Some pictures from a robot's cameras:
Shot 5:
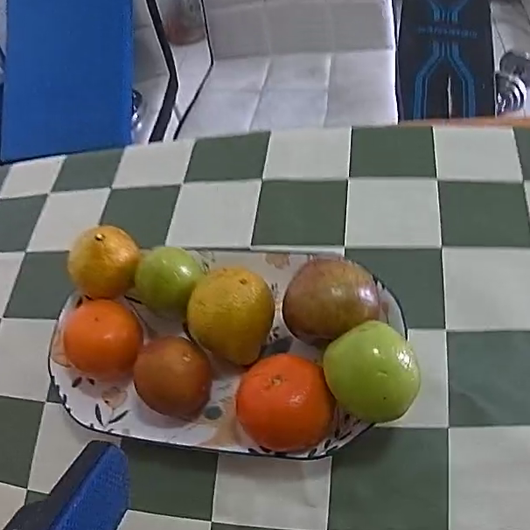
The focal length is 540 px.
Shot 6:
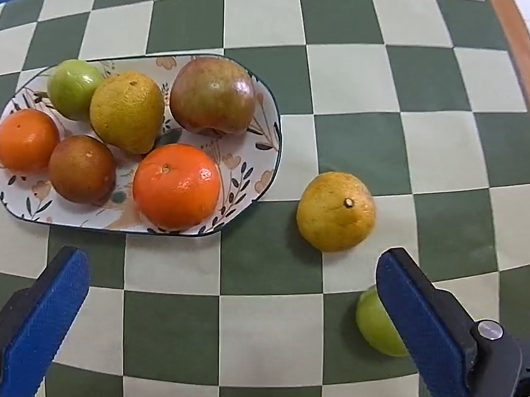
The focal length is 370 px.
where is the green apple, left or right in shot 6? right
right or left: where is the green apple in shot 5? right
